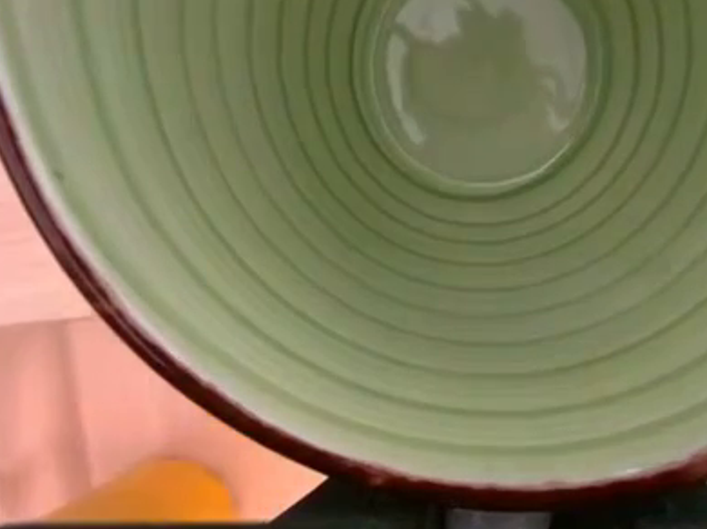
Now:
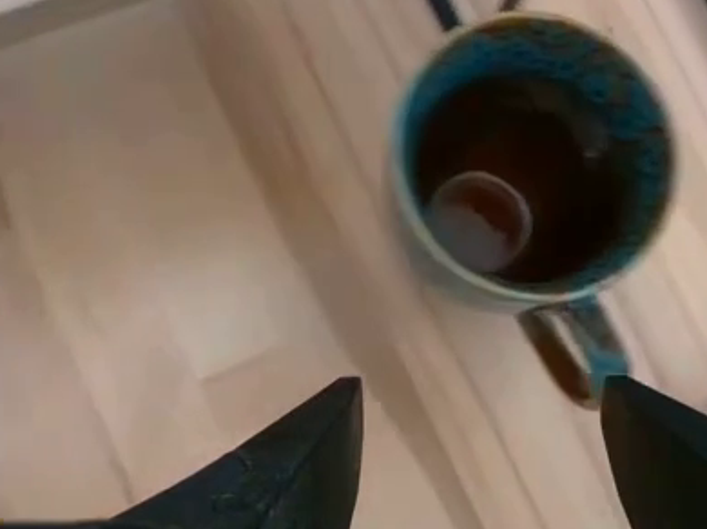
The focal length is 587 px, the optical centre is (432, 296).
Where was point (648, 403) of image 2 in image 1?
on the gripper
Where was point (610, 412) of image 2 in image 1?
on the gripper
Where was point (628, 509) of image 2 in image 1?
on the gripper
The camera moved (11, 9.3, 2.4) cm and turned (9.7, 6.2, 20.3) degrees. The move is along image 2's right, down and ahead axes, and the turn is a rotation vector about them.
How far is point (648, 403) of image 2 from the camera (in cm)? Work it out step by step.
Same point in image 1: it moves with the camera, so can't triangulate
Depth by eye ≈ 9.0 cm
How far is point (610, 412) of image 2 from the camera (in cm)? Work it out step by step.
Same point in image 1: it moves with the camera, so can't triangulate
Depth by eye ≈ 10.1 cm
